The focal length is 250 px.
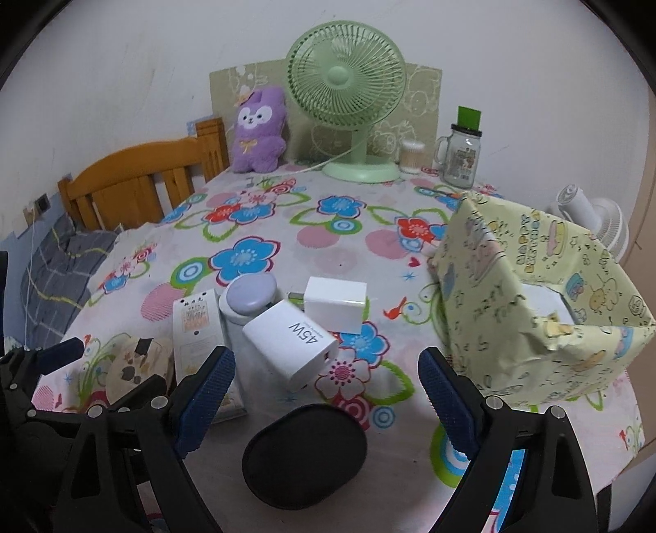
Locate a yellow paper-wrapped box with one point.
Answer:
(545, 304)

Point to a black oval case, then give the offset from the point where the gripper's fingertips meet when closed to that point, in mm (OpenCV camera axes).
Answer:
[304,451], offset (-13, 57, -14)

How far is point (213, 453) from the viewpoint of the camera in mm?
125

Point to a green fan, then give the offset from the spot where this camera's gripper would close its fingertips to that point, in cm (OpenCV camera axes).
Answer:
(345,86), offset (3.0, -35.1, 19.0)

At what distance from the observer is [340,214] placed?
0.360 m

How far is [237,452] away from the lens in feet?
0.418

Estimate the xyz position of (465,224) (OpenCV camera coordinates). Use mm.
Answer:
(107, -43, 169)

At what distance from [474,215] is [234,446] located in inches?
9.02

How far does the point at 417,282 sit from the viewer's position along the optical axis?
24.7 cm

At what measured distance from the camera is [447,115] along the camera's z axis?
48.3 cm

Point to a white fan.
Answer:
(591,217)

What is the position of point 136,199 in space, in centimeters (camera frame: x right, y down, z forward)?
(-66.7, -28.8, 66.9)

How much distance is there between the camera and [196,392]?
0.073 metres

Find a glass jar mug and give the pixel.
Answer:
[461,152]

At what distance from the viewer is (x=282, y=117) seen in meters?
0.489

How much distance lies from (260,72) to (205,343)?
640 millimetres

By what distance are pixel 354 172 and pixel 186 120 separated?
52.4 centimetres

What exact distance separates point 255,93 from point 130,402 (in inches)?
25.58

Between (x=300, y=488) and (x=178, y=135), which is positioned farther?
(x=178, y=135)

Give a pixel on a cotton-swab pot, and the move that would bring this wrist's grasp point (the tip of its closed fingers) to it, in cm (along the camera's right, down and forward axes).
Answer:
(412,156), offset (19.8, -32.2, 37.6)

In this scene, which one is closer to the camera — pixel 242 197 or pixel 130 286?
pixel 130 286

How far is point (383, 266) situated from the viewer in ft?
0.878

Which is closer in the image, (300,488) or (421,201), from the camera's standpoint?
(300,488)
